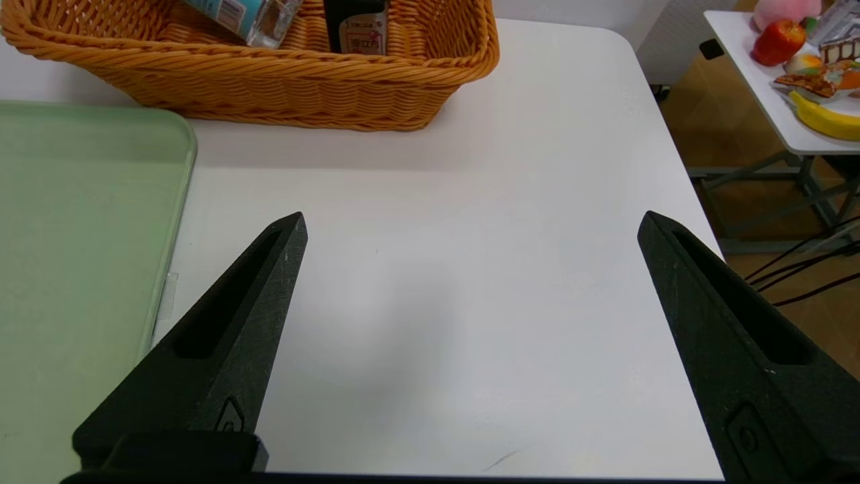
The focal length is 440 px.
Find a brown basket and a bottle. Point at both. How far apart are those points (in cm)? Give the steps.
Brown basket: pixel (183, 54), depth ≈ 25.5 cm
Bottle: pixel (353, 35), depth ≈ 30.6 cm
Difference across the image ≈ 9.8 cm
Depth difference = 30.6 - 25.5 = 5.1 cm
Straight-line distance = sqrt(difference across the image^2 + depth difference^2) = sqrt(9.8^2 + 5.1^2) = 11.0 cm
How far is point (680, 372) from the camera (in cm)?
29.4
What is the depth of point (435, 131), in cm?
38.0
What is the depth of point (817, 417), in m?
0.068
